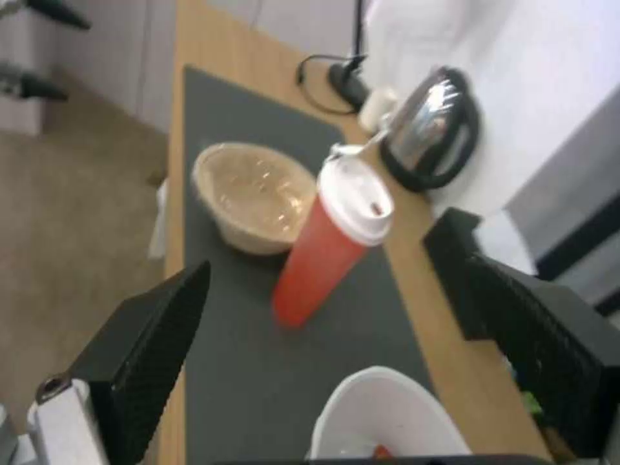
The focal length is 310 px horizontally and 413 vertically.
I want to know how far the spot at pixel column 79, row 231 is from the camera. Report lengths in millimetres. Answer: ~1177 mm
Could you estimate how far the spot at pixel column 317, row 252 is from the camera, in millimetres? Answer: ~354 mm
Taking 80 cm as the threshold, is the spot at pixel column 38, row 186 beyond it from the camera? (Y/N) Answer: Y
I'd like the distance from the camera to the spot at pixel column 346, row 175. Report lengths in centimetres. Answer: ~34.5 cm
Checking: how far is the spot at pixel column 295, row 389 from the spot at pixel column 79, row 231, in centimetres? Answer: ~116.4 cm
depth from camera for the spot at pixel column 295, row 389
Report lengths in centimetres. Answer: ~40.4 cm
